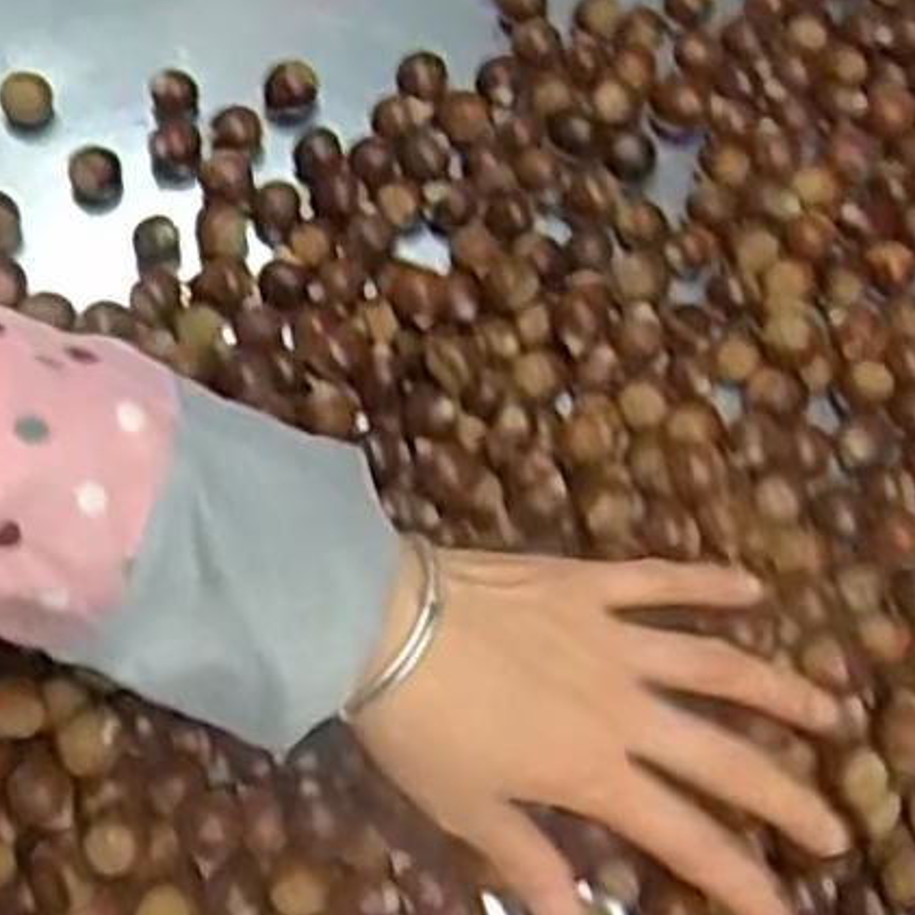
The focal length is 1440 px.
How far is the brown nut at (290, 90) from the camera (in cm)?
62.3
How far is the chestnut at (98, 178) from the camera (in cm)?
61.2
